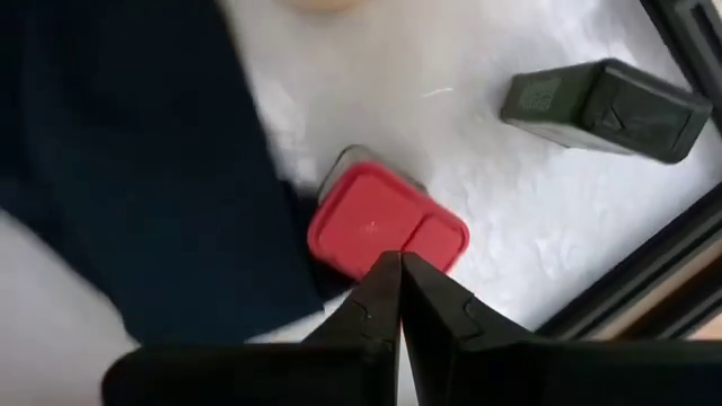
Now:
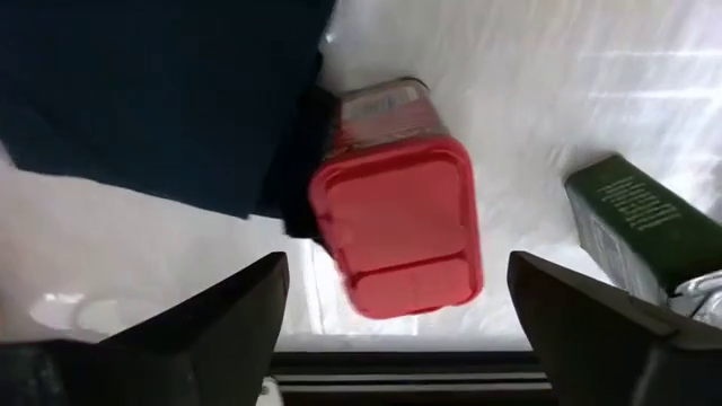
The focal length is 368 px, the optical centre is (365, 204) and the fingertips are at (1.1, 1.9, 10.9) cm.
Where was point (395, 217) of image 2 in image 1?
[368, 226]
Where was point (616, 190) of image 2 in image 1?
[525, 97]
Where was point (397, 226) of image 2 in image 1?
[375, 230]
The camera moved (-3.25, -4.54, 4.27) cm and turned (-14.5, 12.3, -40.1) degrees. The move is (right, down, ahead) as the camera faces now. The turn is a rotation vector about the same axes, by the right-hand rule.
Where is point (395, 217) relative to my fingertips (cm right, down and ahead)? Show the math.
Same point in image 1: (368, 226)
Lens distortion: small
Corrected for the turn = (368, 226) rotated by (14.5, -12.3, 40.1) degrees = (310, 108)
Shift in y = 108 - 217 = -109 px
Pixels from centre = 108 - 204 = -96 px
Depth = (focal length × move down - pixels from centre × move ahead) / shift = (368 × (-4.54) - (-96) × 4.27) / (-109) = (-1670.72 - (-409.92)) / (-109) = -1260.8 / (-109) = 11.6 cm
Right of the camera = (x - centre x) × depth / focal length = (395 - 365) × 11.6 / 368 = 0.9 cm
Down from the camera = (y - centre y) × depth / focal length = (217 - 204) × 11.6 / 368 = 0.4 cm
Offset = (right, down, depth) - fingertips = (0.9, 0.4, 11.6) - (1.1, 1.9, 10.9) = (-0.2, -1.5, 0.7) cm
If I closed now, would that point be between the fingertips? maybe
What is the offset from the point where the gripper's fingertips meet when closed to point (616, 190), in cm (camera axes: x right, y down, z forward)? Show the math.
Same point in image 1: (525, 97)
Lens distortion: small
Corrected for the turn = (525, 97) rotated by (14.5, -12.3, 40.1) degrees = (511, 114)
Shift in x = 511 - 616 = -105 px
Pixels from centre = 511 - 365 = 146 px
Depth = (focal length × move right - pixels from centre × move ahead) / shift = (368 × (-3.25) - 146 × 4.27) / (-105) = (-1196 - 623.42) / (-105) = -1819.42 / (-105) = 17.3 cm
Right of the camera = (x - centre x) × depth / focal length = (616 - 365) × 17.3 / 368 = 11.8 cm
Down from the camera = (y - centre y) × depth / focal length = (190 - 204) × 17.3 / 368 = -0.7 cm
Offset = (right, down, depth) - fingertips = (11.8, -0.7, 17.3) - (1.1, 1.9, 10.9) = (10.7, -2.6, 6.4) cm
If I closed now, would that point be between the fingertips? no
